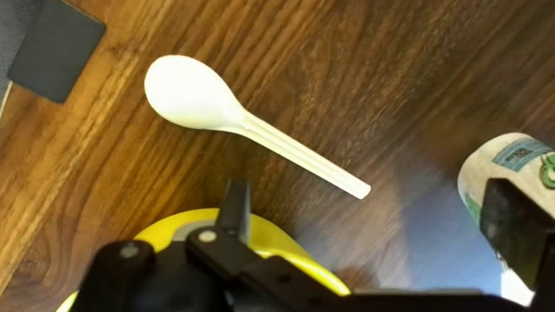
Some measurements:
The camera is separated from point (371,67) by 23.6 cm.
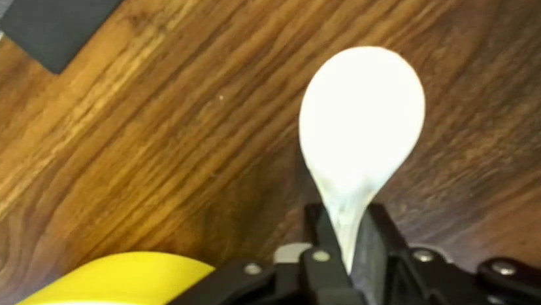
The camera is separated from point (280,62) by 18.8 cm.
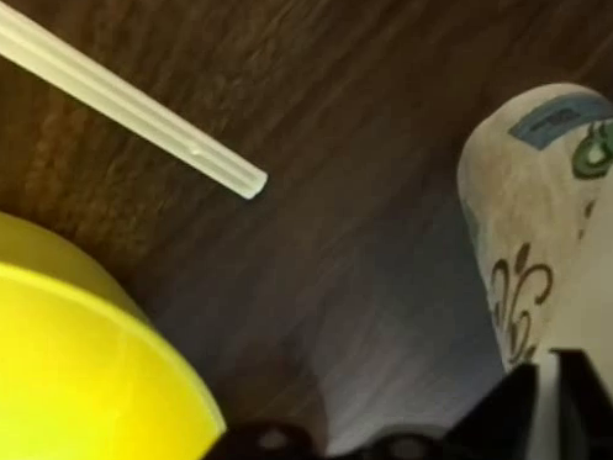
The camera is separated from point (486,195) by 26.7 cm.
